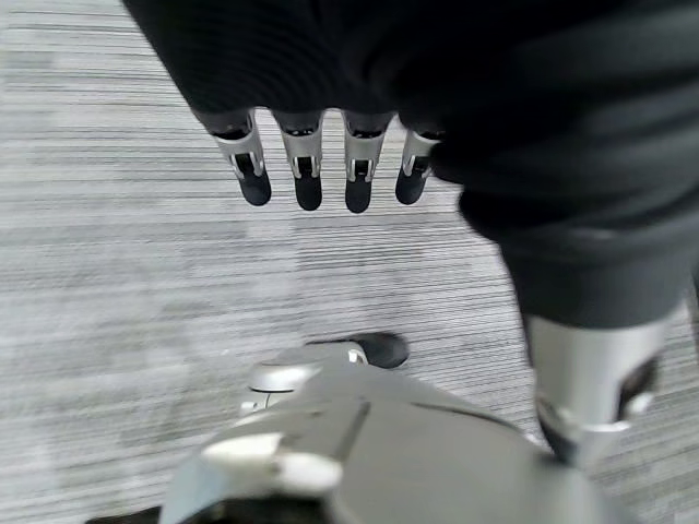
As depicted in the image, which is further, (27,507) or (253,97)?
(27,507)

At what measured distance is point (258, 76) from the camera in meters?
0.07

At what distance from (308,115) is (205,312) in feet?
1.75

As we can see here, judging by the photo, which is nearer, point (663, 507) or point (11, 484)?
point (11, 484)

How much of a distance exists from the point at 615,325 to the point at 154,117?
2.383 feet

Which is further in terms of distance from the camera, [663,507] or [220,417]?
[663,507]

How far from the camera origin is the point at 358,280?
641 mm

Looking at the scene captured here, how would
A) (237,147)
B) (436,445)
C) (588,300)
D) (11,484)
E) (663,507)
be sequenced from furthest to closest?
(663,507)
(11,484)
(237,147)
(436,445)
(588,300)

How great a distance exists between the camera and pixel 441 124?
0.202ft

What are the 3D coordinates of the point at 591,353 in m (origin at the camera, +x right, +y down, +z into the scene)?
(0.051, 0.016, 0.075)

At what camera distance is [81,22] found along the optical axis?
59.1 centimetres

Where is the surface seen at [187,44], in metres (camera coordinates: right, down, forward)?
(-0.030, -0.043, 0.062)

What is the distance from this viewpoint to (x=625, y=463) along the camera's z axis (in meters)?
0.74

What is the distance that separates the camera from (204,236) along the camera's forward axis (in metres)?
0.59

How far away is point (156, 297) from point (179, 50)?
57.5cm

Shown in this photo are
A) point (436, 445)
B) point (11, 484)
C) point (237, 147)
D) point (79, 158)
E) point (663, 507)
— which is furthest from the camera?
point (663, 507)

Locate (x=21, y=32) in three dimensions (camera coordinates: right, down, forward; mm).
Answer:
(-571, -426, 567)

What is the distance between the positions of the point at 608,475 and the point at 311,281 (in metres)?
0.75

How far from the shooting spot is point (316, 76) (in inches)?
2.82

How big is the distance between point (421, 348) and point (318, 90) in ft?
2.03

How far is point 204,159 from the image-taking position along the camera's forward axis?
60.5cm

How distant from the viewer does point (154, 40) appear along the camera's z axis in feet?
0.20
